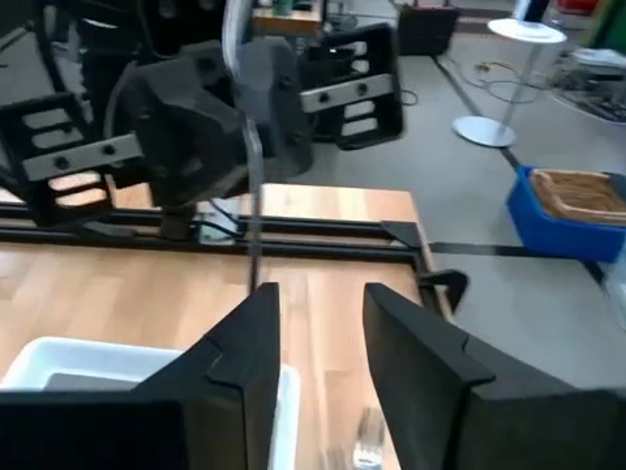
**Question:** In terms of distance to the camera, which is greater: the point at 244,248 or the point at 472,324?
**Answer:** the point at 472,324

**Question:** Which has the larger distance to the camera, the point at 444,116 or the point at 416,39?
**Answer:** the point at 416,39

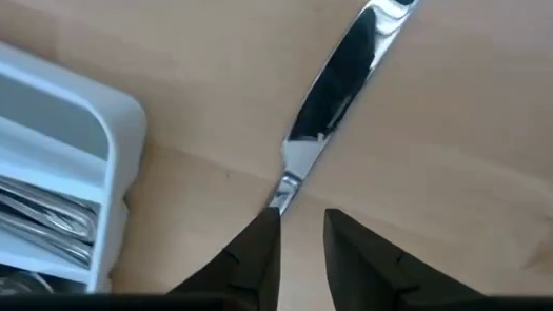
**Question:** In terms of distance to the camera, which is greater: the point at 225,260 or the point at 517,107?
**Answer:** the point at 517,107

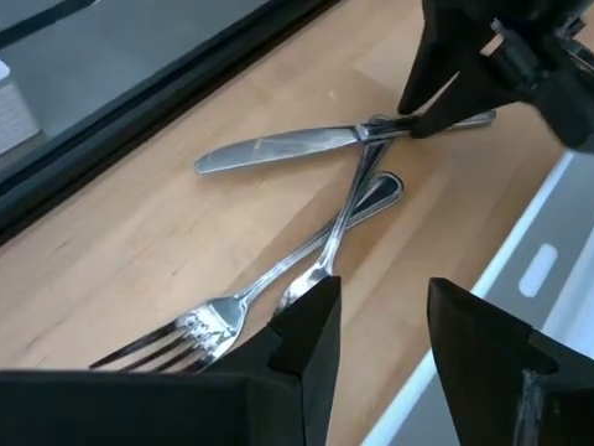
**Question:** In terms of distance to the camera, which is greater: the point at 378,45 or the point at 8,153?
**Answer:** the point at 8,153

